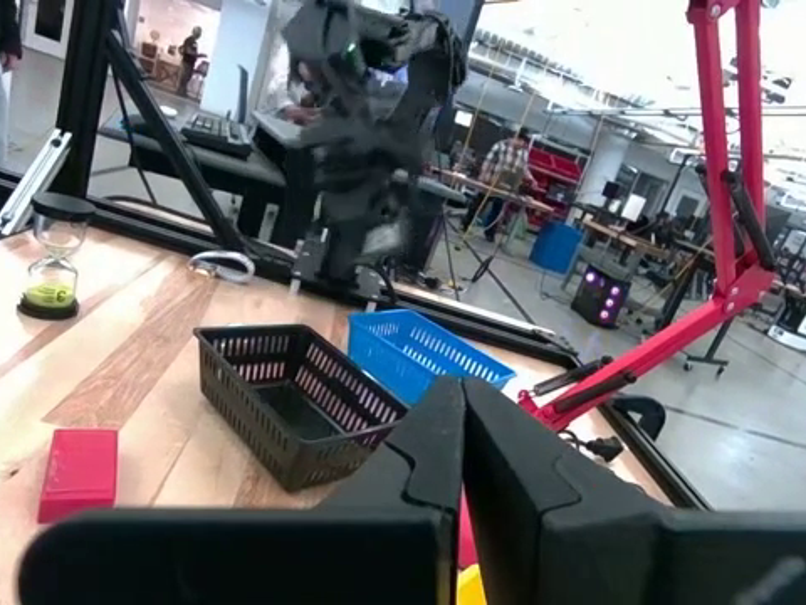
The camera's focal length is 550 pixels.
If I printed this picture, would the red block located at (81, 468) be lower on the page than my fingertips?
Yes.
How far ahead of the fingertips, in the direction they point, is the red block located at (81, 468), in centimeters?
It's 15.7 cm.
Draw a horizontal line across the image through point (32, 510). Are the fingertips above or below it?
The fingertips appear above point (32, 510) in the image.
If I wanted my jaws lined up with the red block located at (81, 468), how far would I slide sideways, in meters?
About 0.195 m left, I think.
